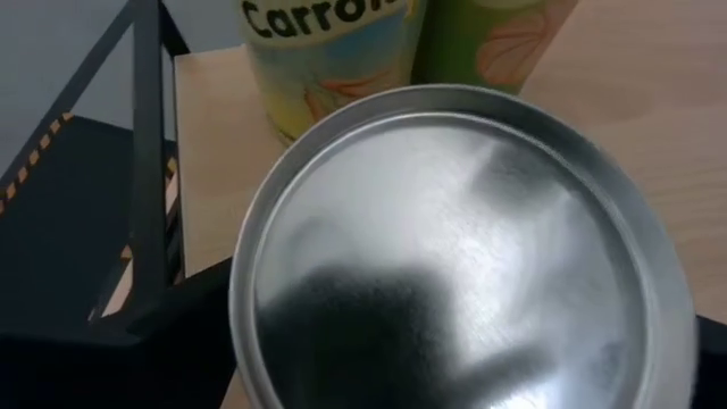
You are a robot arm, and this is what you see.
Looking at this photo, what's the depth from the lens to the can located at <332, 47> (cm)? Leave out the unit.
10.8
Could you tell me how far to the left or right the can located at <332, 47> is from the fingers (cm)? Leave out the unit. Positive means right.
-2.0
